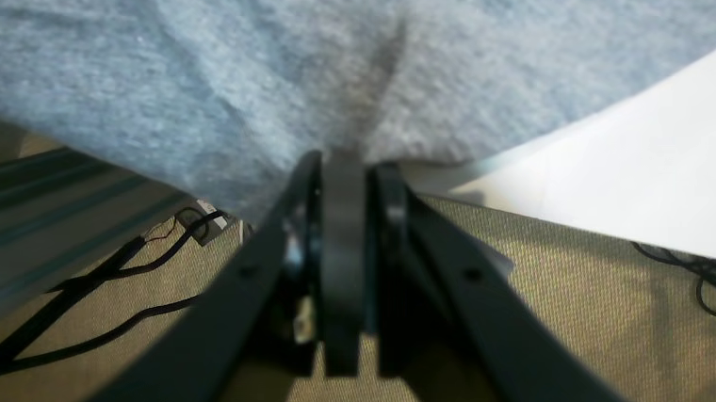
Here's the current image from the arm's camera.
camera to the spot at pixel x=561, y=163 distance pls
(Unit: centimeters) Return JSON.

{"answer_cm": 14.1}

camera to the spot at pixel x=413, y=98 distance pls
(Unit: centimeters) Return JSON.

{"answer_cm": 13.9}

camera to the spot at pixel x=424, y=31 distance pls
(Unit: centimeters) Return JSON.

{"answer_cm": 14.0}

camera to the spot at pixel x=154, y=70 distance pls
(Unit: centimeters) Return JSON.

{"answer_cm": 15.4}

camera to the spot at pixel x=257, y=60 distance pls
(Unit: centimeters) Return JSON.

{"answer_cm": 14.6}

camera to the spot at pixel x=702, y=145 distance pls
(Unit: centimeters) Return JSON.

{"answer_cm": 13.4}

